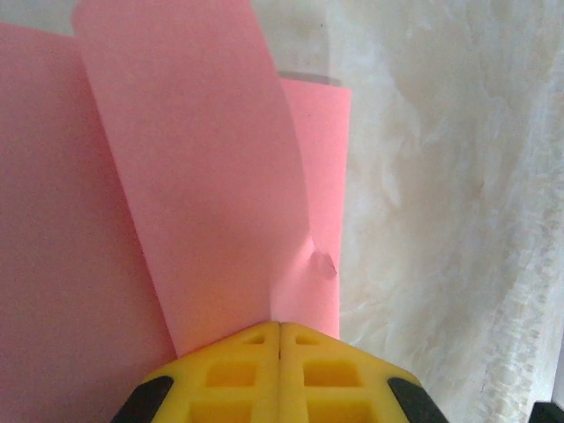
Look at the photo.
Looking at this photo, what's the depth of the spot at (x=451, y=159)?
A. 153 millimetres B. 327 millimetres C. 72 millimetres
A.

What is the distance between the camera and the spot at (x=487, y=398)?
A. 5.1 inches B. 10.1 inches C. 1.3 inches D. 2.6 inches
B.

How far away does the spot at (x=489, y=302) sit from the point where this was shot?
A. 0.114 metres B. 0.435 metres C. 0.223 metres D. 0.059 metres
C.

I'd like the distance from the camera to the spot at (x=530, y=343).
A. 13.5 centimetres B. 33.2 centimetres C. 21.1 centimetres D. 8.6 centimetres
B.

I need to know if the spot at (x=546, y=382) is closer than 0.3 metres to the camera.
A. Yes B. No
B.

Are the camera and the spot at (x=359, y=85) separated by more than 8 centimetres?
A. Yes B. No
A.

